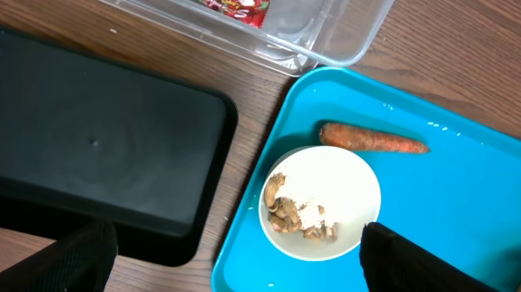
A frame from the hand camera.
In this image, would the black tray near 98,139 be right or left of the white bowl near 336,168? left
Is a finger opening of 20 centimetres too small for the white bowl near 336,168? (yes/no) no
